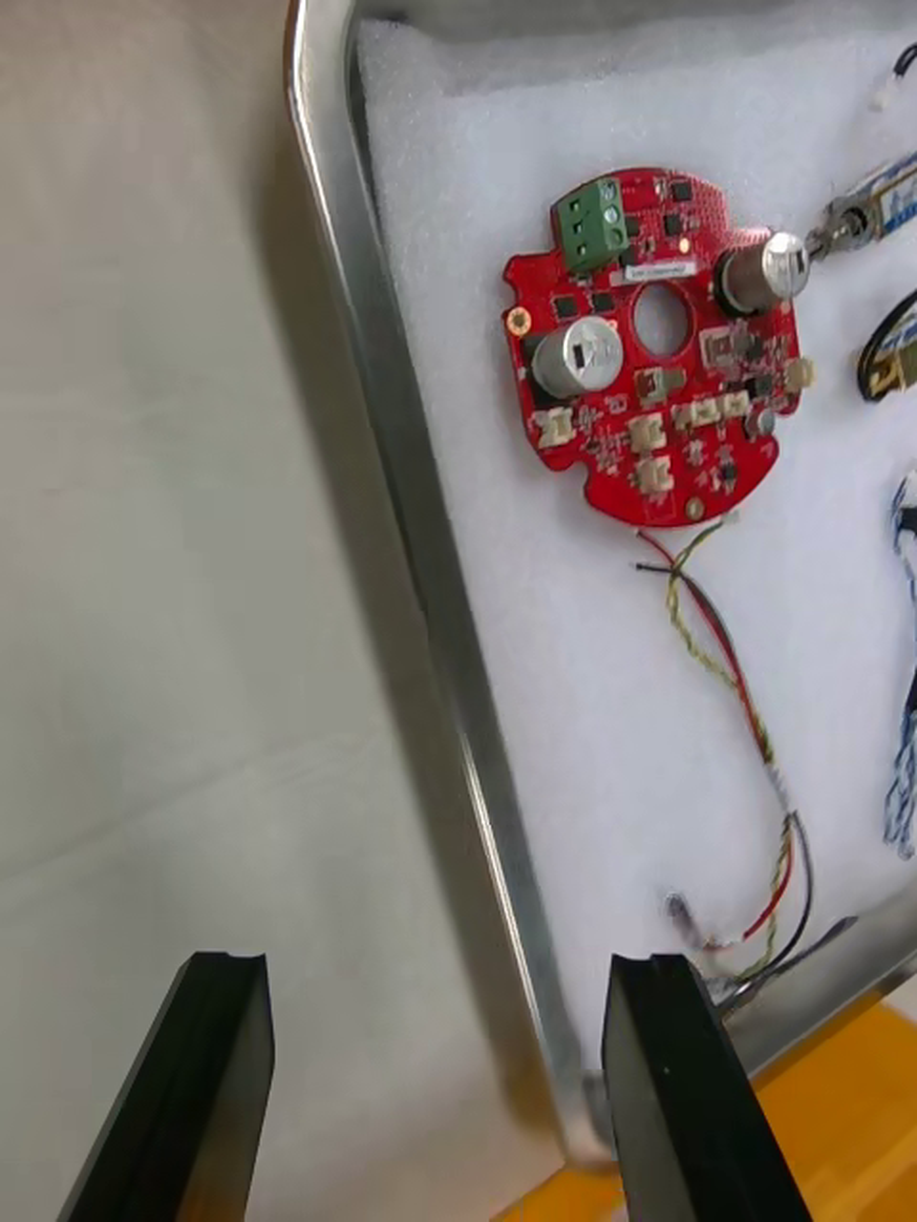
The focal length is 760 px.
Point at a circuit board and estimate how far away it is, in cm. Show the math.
Position in the image: (688, 434)
Edge pixels: (602, 178), (703, 520)
Apparent span = sqrt((703 - 602)^2 + (520 - 178)^2) = 357 px
True span: about 8.7 cm
Distance from the camera = focal length * true span / apparent span = 760 * 8.7 / 357 = 18.5 cm
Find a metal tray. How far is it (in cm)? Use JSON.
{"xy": [323, 79], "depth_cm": 14.8}
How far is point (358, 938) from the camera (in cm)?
21.3
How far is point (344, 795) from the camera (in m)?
0.200
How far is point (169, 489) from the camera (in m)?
0.164
